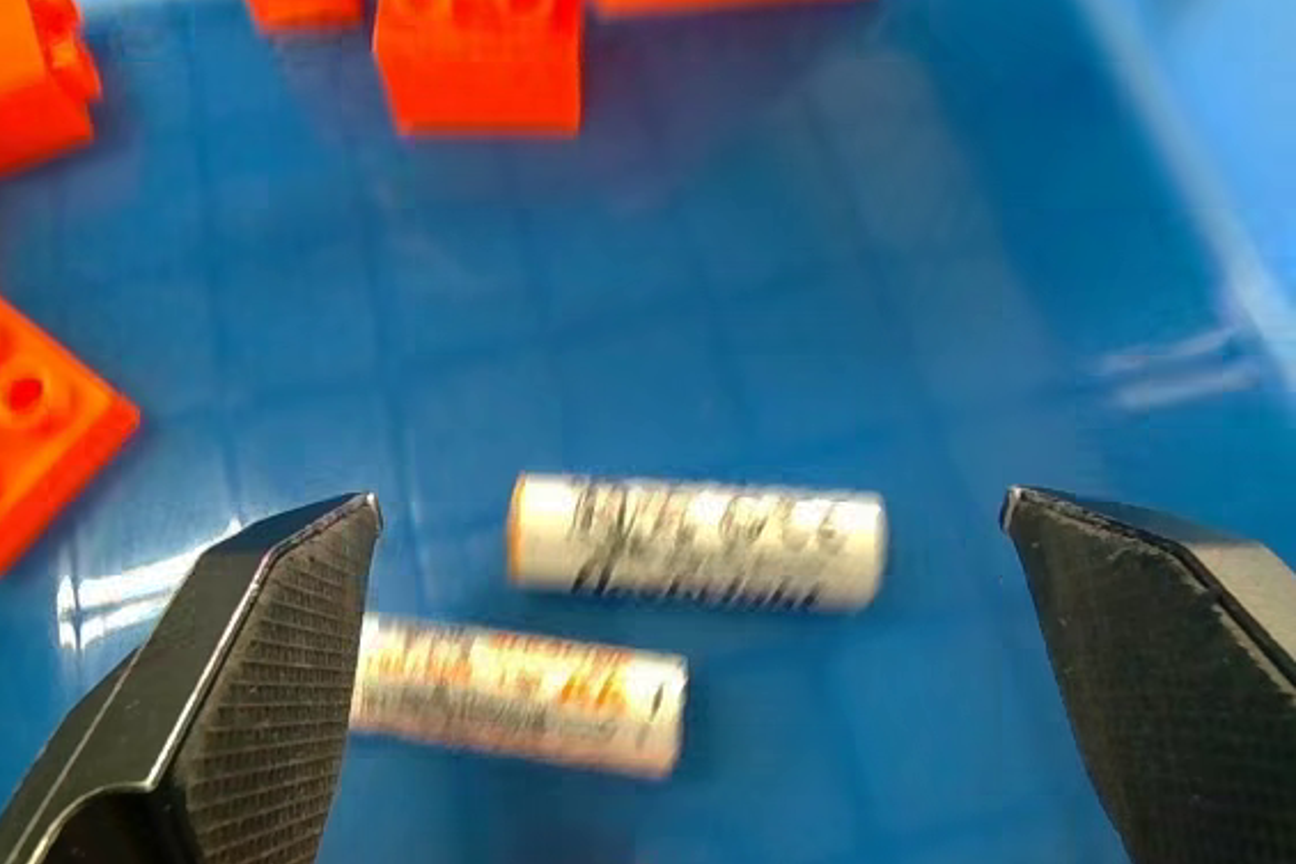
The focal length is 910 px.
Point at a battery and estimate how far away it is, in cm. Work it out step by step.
Location: (707, 544)
Edge pixels: (507, 532), (885, 554)
Size in pixels = √((885 − 507)² + (554 − 532)²) = 379 px
Real size ≈ 4.9 cm
Depth = focal length × real size / size in pixels = 910 × 4.9 / 379 = 11.8 cm
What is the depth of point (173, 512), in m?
0.129
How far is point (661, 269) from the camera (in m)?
0.142
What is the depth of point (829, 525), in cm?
11.7
